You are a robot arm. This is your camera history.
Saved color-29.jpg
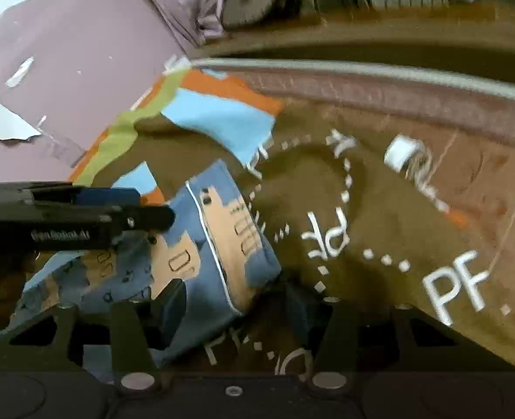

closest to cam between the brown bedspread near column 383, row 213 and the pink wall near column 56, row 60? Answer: The brown bedspread
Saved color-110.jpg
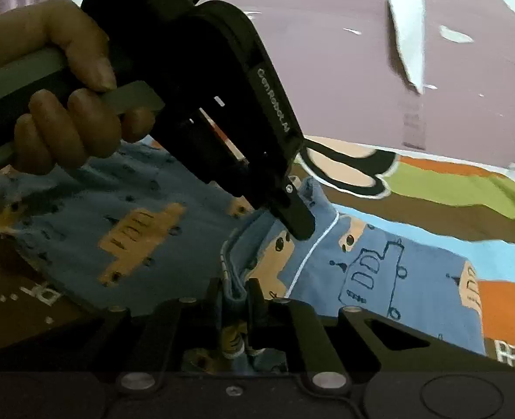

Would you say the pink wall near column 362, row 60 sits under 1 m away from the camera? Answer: Yes
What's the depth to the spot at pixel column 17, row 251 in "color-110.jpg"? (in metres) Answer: Roughly 0.205 m
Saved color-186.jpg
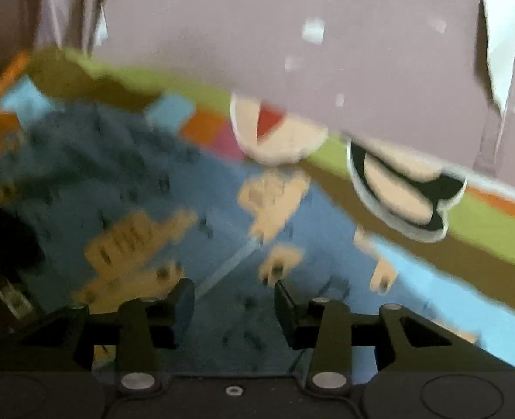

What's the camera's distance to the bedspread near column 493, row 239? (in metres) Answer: Roughly 0.275 m
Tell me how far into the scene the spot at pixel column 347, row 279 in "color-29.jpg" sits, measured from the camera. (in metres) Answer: Roughly 0.138 m
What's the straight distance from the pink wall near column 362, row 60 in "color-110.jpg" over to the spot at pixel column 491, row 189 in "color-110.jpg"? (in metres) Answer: Roughly 0.266 m
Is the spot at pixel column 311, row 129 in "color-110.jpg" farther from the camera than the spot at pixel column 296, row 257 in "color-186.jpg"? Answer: Yes
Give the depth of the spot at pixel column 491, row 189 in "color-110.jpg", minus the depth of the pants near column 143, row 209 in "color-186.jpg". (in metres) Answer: 0.141 m
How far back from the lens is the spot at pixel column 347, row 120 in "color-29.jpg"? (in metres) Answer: Roughly 0.252 m
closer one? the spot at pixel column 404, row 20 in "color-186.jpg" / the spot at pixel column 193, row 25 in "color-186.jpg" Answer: The spot at pixel column 404, row 20 in "color-186.jpg"
